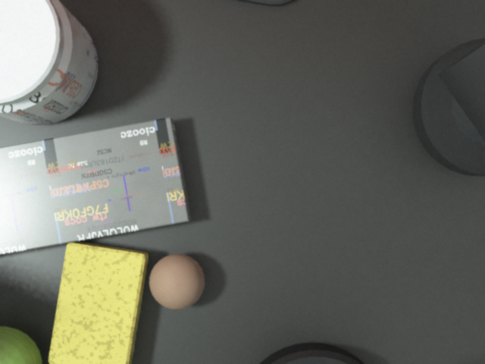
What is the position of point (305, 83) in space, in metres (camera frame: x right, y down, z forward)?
(0.047, -0.075, 0.558)

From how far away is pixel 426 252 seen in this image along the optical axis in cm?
55.5

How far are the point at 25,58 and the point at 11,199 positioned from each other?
0.407ft

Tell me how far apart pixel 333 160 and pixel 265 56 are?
9.3 cm

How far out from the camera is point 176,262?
522mm

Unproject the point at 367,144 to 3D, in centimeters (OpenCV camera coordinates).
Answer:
(9.4, -2.8, 55.7)

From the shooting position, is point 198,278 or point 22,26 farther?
point 198,278

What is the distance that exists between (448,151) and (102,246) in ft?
0.840

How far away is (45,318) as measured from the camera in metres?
0.554

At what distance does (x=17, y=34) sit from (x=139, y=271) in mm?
183

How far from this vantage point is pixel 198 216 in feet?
1.823

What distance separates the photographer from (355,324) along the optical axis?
554 mm

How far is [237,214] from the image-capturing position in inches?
21.88

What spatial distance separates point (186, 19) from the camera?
558 millimetres

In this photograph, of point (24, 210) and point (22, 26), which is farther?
point (24, 210)

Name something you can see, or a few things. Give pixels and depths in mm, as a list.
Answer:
- ball [176,281]: 515 mm

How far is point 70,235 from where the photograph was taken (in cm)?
52.9

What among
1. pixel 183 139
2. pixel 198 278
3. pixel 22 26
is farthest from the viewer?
pixel 183 139
